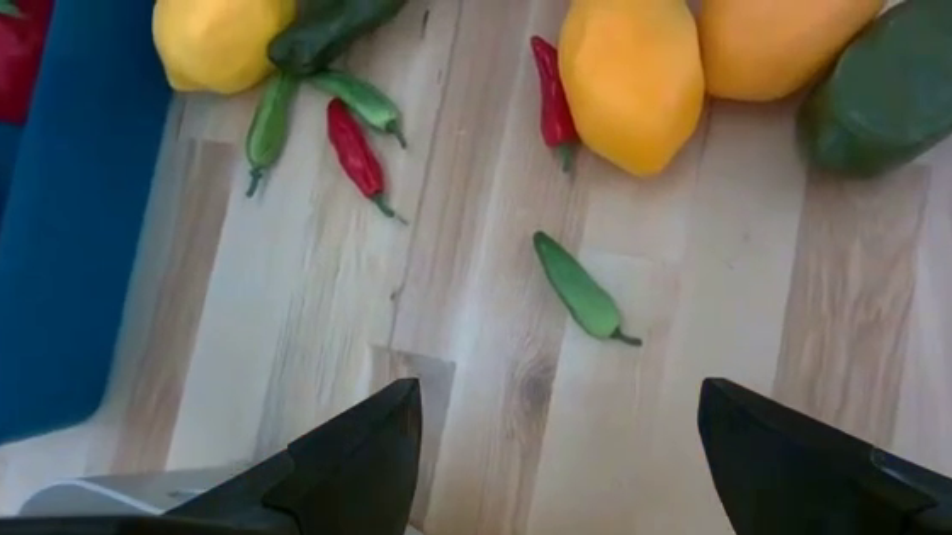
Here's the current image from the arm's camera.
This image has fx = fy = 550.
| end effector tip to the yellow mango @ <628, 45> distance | 0.150 metres |
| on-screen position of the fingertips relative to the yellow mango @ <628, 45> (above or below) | below |
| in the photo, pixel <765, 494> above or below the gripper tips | below |
